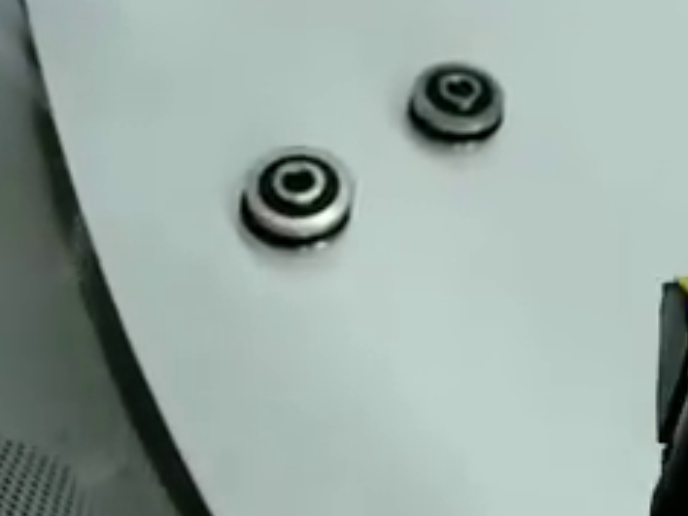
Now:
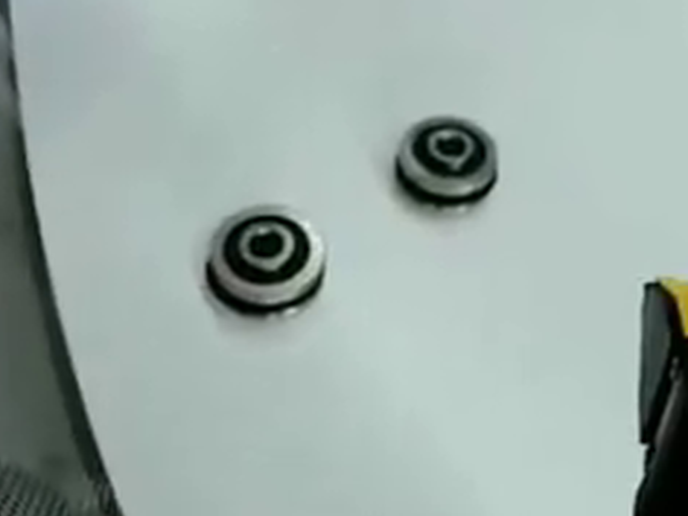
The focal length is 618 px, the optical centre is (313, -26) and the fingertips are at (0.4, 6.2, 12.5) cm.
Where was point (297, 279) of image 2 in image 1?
[327, 212]
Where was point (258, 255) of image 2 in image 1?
[291, 190]
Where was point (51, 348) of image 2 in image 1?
[83, 292]
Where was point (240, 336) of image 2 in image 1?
[276, 269]
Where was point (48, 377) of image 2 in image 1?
[87, 322]
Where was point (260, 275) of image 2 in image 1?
[294, 209]
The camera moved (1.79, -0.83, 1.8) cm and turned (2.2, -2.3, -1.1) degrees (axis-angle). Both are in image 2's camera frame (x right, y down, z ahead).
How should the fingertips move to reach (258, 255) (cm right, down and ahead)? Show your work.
In image 1: (291, 190)
Lens distortion: large, but it mostly cancels out here
Corrected for the turn = (291, 190) rotated by (-2.2, 2.3, 1.1) degrees = (311, 217)
Shift in x = 311 − 258 = 53 px
Pixels from centre = 311 − 313 = -2 px
Depth = (focal length × move right − pixels from centre × move ahead) / shift = (618 × 1.79 − (-2) × 1.8) / 53 = (1106.22 − (-3.6)) / 53 = 1109.82 / 53 = 20.9 cm
Right of the camera ≈ -2.0 cm
Down from the camera ≈ 10.3 cm
From the fingertips = (right, down, depth) − fingertips = (-2.0, 10.3, 20.9) − (0.4, 6.2, 12.5) = (-2.4, 4.1, 8.4) cm
Between the fingers? no
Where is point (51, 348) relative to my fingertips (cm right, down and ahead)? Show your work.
In image 1: (83, 292)
Lens distortion: too large to triangulate
Estimated depth ≈ 18.7 cm
Right of the camera ≈ -9.9 cm
Down from the camera ≈ 14.1 cm
From the fingertips = (right, down, depth) − fingertips = (-9.9, 14.1, 18.7) − (0.4, 6.2, 12.5) = (-10.3, 7.9, 6.2) cm
Between the fingers? no
